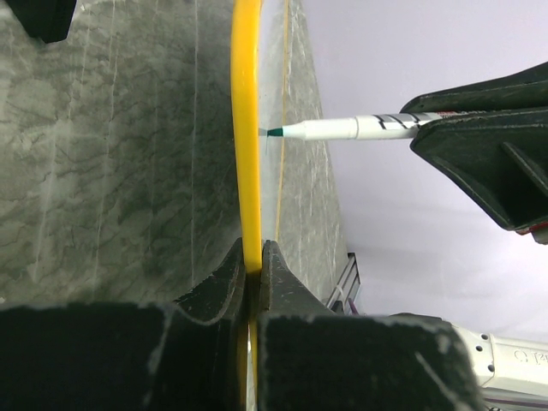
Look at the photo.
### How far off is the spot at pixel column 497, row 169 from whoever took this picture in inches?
5.8in

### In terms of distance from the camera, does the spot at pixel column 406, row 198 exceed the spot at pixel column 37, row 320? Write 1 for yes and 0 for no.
1

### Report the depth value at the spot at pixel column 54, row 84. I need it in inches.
6.4in

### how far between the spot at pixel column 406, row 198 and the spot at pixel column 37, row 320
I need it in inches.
27.6in

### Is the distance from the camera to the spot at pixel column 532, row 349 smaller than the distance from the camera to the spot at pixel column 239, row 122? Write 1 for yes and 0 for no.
0

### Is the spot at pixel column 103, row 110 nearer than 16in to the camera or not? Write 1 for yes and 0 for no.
1

